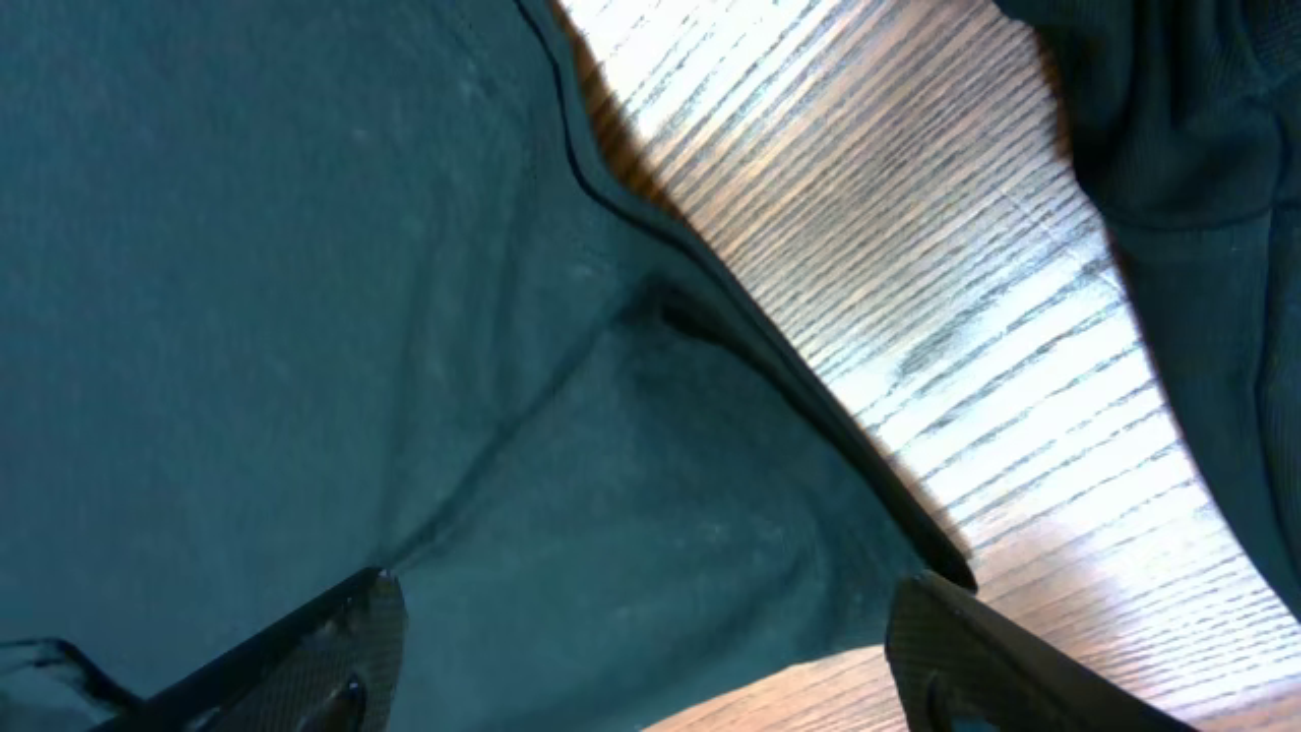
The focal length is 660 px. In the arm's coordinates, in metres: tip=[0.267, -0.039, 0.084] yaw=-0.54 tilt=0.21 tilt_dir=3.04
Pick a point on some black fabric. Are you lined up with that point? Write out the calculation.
Black fabric: at (1182, 70)
Spot straight below the gripper: (714, 323)
Gap right in the image ≈ 0.080 m
Gap up in the image ≈ 0.065 m
Image right, in the arm's axes = (cos(yaw), sin(yaw)) = (cos(-0.54), sin(-0.54)) = (0.858, -0.514)
Image up, in the arm's axes = (-sin(yaw), cos(yaw)) = (0.514, 0.858)
Move = gap right × image right + gap up × image up = 0.080 × (0.858, -0.514) + 0.065 × (0.514, 0.858) = (0.102, 0.015) m
Target = tip + move = (0.267, -0.039) + (0.102, 0.015) = (0.369, -0.024) m
Distance to move = √(0.102² + 0.015²) = 0.103 m
Lined up (within 0.02 m)? 0.103 ≥ 0.02, so no
